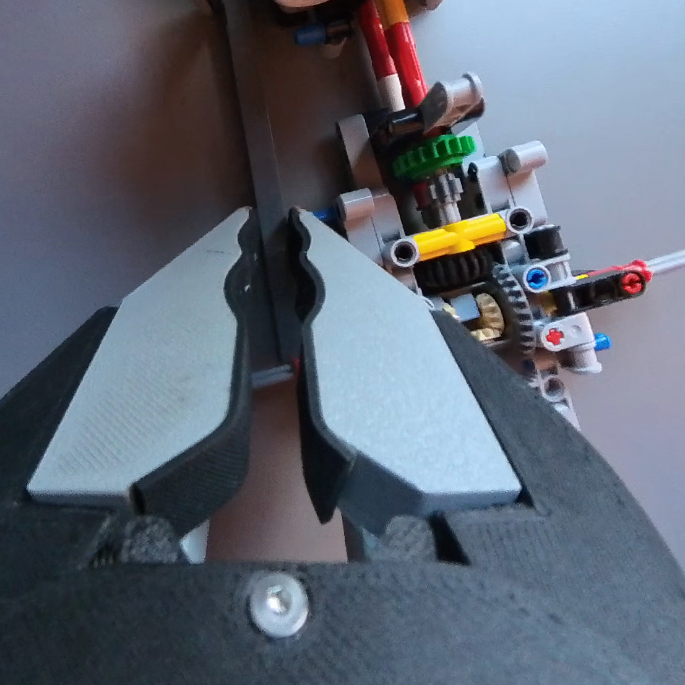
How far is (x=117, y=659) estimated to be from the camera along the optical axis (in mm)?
49

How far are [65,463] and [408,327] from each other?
0.060 meters

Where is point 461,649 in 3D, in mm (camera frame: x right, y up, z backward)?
(10, -28, -54)

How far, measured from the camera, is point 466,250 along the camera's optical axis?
5.26 inches

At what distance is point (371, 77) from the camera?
150 millimetres

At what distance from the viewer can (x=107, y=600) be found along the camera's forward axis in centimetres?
5.2

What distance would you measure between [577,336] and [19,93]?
175mm

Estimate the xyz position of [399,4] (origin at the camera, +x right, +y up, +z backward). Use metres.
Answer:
(0.015, 0.091, -0.123)

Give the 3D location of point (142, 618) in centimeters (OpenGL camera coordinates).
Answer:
(-2.0, -2.6, -5.1)

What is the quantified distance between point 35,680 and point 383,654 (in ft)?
0.103

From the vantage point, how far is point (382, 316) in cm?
9.7

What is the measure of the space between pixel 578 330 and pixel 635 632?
9.1cm

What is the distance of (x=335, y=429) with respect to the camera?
2.98 inches

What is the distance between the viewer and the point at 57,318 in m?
0.142

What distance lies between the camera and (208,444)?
0.071 m

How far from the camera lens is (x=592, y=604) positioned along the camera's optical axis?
63mm
